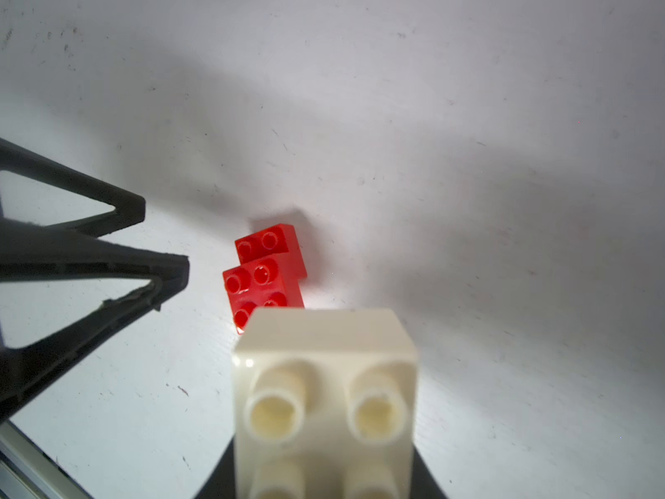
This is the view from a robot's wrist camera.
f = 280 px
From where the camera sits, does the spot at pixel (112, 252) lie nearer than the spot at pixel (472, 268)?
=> yes
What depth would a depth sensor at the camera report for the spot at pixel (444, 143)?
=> Somewhere near 152 mm.
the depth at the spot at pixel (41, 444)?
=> I'd estimate 215 mm.
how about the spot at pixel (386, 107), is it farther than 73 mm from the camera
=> yes
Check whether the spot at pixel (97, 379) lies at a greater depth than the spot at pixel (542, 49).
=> yes
